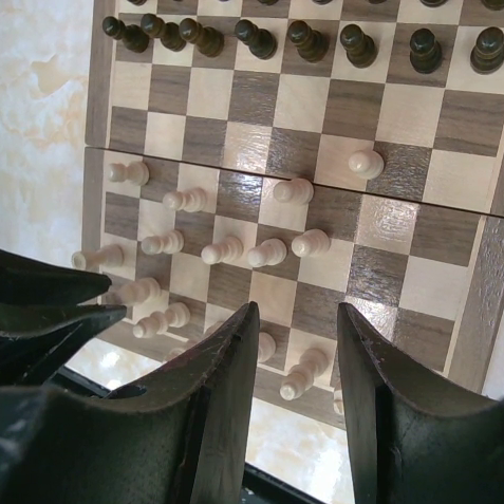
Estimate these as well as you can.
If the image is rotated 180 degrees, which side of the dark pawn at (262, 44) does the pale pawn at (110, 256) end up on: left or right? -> Right
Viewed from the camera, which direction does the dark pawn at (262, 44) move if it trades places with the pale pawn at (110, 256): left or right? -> Left
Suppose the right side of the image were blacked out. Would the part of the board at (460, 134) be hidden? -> Yes
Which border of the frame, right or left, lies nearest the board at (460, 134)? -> Right
